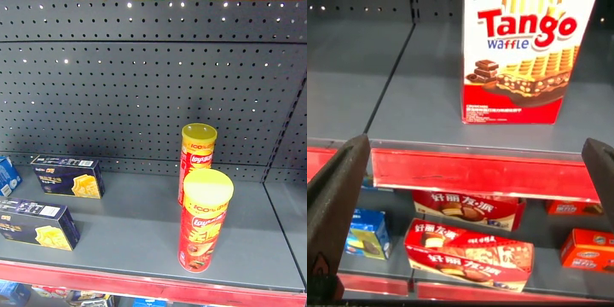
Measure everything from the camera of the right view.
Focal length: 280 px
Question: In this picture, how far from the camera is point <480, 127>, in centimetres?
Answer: 30.3 cm

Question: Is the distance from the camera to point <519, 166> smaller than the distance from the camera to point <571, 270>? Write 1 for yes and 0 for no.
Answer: 1

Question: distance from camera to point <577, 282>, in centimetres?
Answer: 58.3 cm

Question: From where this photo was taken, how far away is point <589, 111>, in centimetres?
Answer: 32.1 cm

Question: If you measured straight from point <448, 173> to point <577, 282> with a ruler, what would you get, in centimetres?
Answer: 46.3 cm

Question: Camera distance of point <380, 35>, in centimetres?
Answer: 45.3 cm

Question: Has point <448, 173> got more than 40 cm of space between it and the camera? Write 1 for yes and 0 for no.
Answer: 0

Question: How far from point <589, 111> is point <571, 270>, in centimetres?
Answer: 41.7 cm

